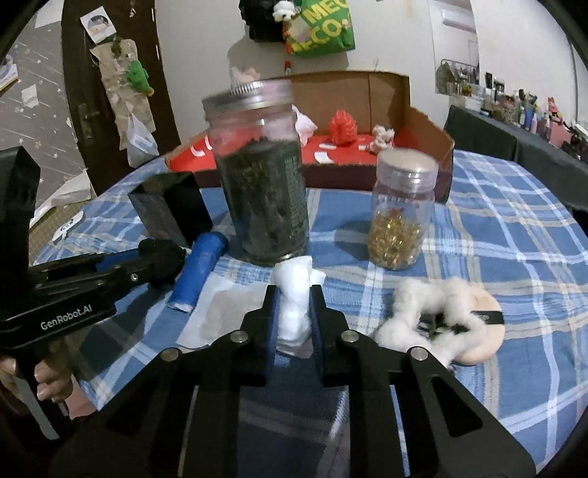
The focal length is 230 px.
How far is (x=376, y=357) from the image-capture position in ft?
0.210

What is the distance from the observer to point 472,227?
171 mm

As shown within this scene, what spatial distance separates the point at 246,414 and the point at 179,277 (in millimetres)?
118

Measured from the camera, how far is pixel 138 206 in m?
0.187

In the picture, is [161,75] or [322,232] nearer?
[322,232]

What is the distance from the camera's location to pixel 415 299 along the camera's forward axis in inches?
4.44

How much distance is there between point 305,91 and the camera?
1.287ft

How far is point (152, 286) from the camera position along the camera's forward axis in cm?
16.7

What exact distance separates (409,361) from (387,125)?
0.448 metres

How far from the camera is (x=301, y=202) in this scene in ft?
0.500

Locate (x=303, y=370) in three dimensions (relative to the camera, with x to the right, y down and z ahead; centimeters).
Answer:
(0.6, 7.3, 10.7)

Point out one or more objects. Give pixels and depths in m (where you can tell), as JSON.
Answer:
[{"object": "white fluffy ring", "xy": [430, 316]}, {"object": "rolled blue cloth", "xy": [200, 270], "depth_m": 0.160}]

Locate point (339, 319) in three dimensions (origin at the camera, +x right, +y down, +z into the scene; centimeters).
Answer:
(2.0, 3.6, 8.9)

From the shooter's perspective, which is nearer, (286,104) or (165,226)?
(286,104)

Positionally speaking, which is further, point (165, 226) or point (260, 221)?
point (165, 226)

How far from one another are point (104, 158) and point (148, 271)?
1331 mm

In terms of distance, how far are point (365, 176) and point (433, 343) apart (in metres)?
0.167

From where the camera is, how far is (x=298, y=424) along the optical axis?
82 millimetres
